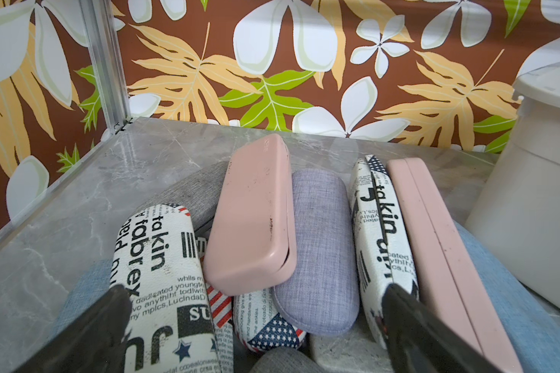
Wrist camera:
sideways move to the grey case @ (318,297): 4.4 centimeters to the right
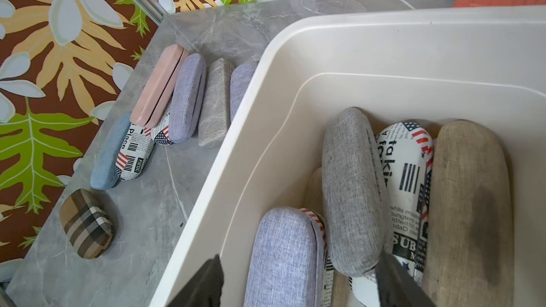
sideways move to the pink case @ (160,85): 24.8 centimeters to the left
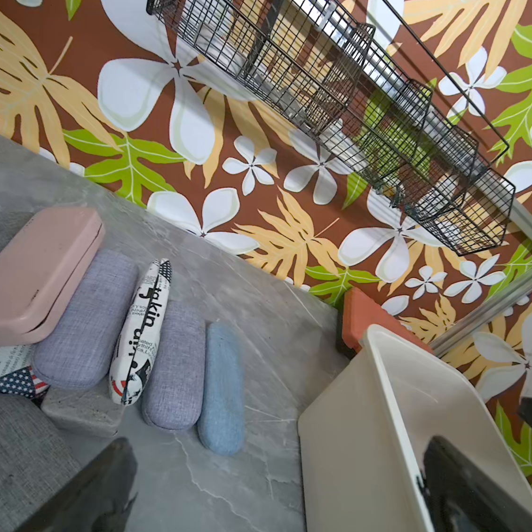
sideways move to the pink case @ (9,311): 21.2 centimeters to the left
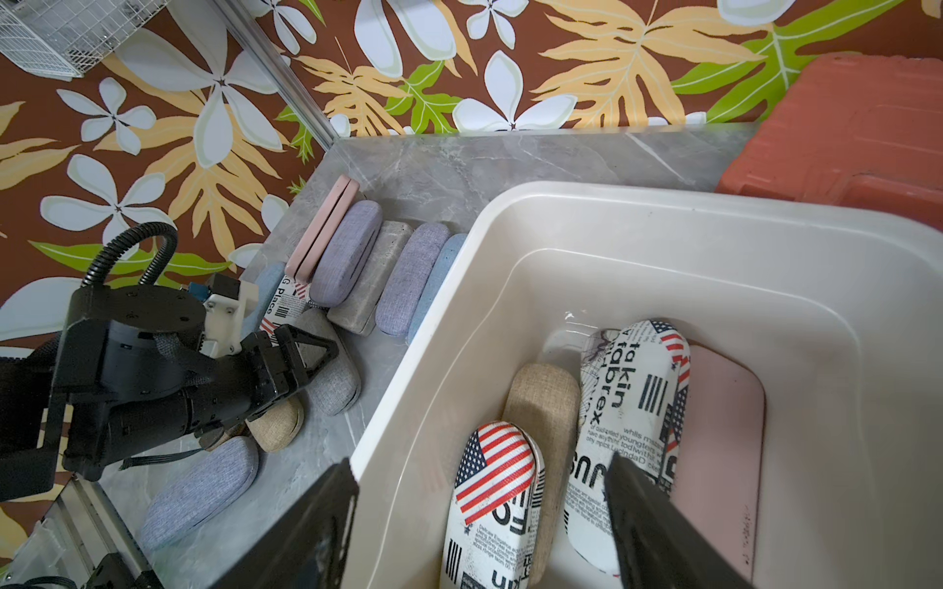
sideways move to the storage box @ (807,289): 18.2 centimeters to the right
